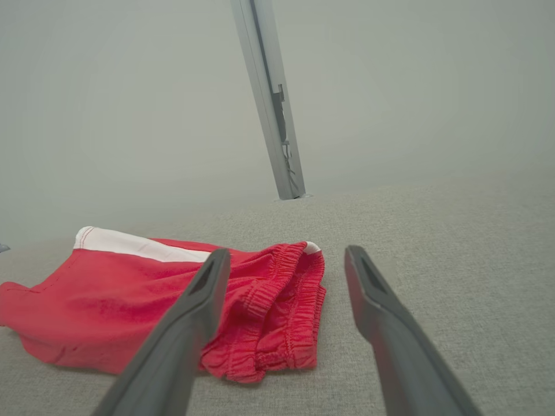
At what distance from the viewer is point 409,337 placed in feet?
0.213

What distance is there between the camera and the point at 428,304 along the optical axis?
19.8cm

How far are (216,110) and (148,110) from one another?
0.159 metres

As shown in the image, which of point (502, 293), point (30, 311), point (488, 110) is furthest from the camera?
point (488, 110)

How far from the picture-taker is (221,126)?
67.4cm

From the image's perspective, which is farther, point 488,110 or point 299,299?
point 488,110

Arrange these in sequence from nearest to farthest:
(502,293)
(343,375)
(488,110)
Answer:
(343,375), (502,293), (488,110)

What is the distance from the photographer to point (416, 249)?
0.255m

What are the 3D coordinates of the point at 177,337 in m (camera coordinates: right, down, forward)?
(-0.025, 0.032, 0.068)

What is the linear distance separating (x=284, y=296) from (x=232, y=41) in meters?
0.571

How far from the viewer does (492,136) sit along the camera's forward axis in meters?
0.601

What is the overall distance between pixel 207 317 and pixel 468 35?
2.241 feet

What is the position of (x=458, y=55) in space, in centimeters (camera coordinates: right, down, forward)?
(34.4, -29.0, 54.9)

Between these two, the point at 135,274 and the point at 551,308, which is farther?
the point at 135,274

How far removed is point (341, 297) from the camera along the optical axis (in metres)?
0.218

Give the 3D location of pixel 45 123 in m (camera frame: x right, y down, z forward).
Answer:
(-0.571, -0.209, 0.715)

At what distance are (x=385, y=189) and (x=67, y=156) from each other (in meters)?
0.788

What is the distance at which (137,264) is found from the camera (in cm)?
28.3

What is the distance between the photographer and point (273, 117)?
659 millimetres

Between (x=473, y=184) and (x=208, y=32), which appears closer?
(x=473, y=184)

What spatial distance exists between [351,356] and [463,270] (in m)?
0.121

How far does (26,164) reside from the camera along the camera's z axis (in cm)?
77.3

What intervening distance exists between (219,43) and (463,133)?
21.34 inches
